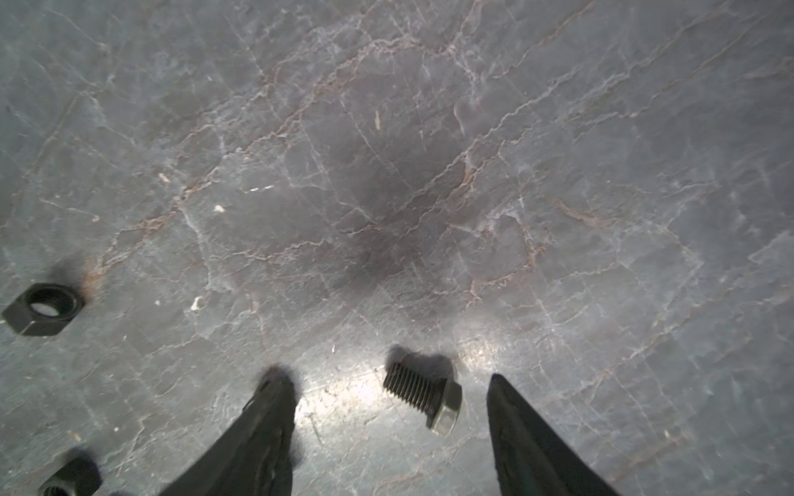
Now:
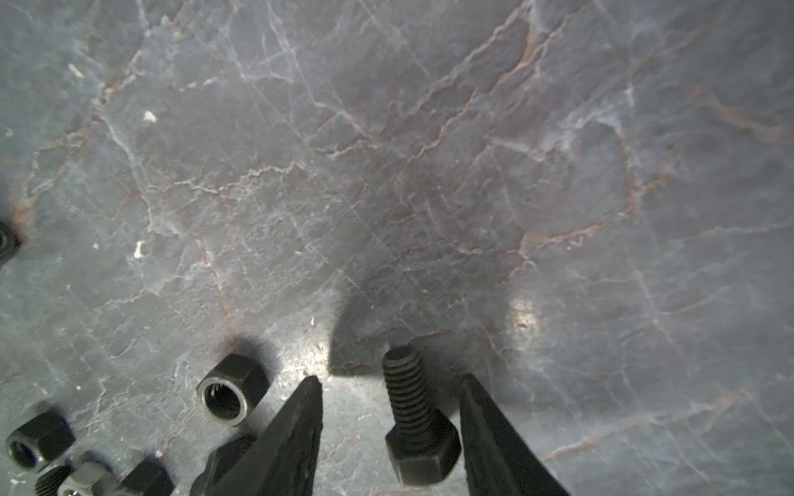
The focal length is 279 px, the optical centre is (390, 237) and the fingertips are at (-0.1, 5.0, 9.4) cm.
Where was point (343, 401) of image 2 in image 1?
[355, 410]
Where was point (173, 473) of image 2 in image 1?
out of view
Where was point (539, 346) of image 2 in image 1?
[488, 352]
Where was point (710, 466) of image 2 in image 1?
[598, 424]
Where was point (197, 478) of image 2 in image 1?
out of view
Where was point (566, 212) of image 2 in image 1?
[495, 266]
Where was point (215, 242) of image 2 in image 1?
[261, 295]
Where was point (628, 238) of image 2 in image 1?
[531, 280]
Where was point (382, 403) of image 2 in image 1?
[385, 407]
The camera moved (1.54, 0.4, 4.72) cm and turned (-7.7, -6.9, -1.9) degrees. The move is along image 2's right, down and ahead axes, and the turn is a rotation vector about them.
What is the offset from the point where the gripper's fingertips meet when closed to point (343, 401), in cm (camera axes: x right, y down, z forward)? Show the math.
In image 1: (355, 410)
Lens distortion: small
Corrected for the turn = (355, 410) rotated by (7.7, 6.9, 1.9) degrees = (385, 360)
Parallax in x = 385 − 343 = 42 px
Pixels from centre = 385 − 390 = -5 px
Depth = (focal length × move right − pixels from centre × move ahead) ÷ parallax = (279 × 1.54 − (-5) × 4.72) ÷ 42 = (429.66 − (-23.6)) ÷ 42 = 453.26 ÷ 42 = 10.8 cm
Right of the camera ≈ -1.8 cm
Down from the camera ≈ 6.0 cm
Offset = (right, down, depth) − fingertips = (-1.8, 6.0, 10.8) − (-0.1, 5.0, 9.4) = (-1.7, 1.0, 1.4) cm
Between the fingers? maybe
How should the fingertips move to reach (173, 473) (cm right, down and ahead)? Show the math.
In image 1: out of view, so can't triangulate
Estimated depth ≈ 13.2 cm
Right of the camera ≈ -10.3 cm
Down from the camera ≈ 10.5 cm
Offset = (right, down, depth) − fingertips = (-10.3, 10.5, 13.2) − (-0.1, 5.0, 9.4) = (-10.2, 5.5, 3.8) cm
Between the fingers? no
